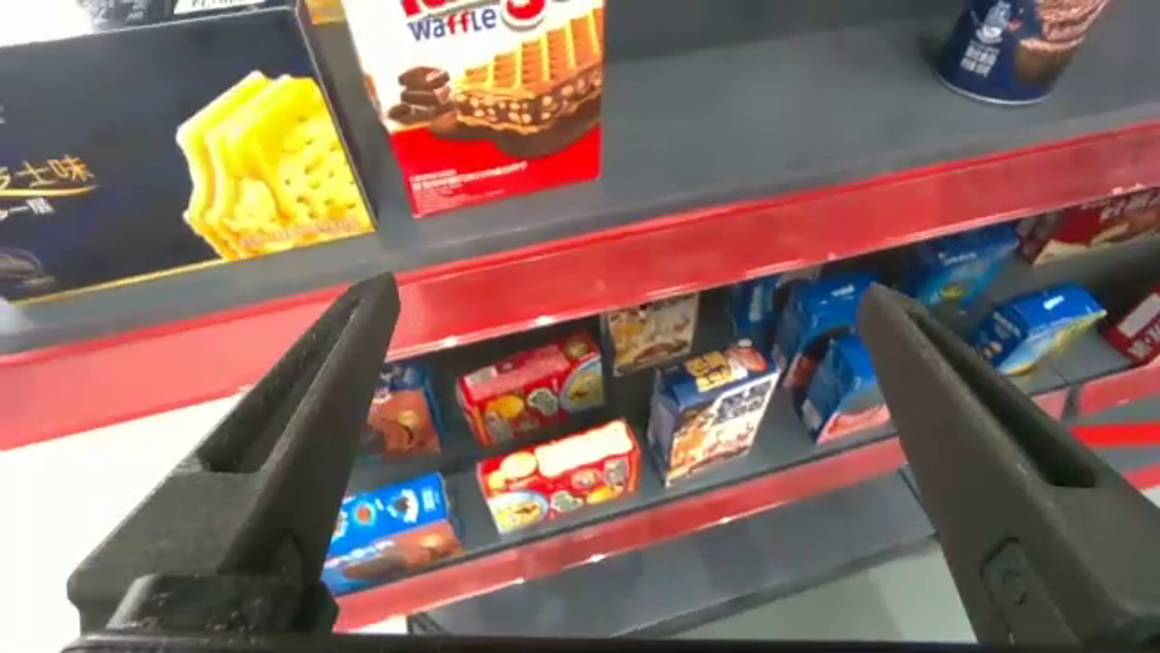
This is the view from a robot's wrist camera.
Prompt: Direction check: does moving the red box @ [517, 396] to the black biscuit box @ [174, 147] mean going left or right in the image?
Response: left

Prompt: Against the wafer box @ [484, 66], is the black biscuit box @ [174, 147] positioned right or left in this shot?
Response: left

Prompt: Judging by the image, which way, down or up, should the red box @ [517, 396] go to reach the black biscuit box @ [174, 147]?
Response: up

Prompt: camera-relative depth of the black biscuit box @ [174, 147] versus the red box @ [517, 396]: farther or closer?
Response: closer

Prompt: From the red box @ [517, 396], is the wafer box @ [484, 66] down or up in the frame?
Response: up

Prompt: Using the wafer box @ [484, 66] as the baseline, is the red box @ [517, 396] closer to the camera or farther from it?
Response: farther

